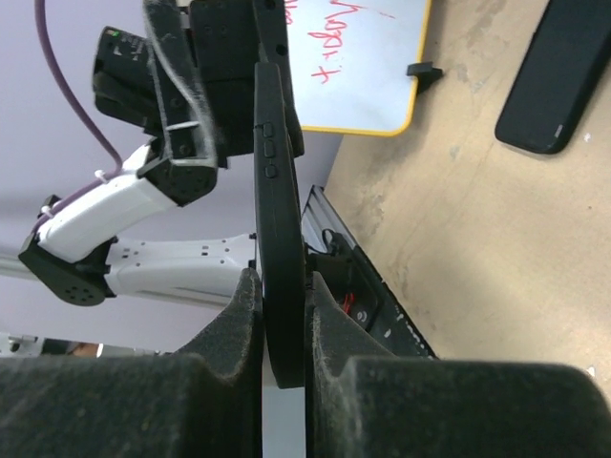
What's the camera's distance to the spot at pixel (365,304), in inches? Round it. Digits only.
22
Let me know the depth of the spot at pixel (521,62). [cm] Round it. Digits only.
37
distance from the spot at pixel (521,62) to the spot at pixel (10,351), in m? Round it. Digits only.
1.32
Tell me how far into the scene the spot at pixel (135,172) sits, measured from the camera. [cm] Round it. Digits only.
41
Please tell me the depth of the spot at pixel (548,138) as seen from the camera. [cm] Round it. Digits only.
33
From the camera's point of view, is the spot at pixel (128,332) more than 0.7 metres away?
yes
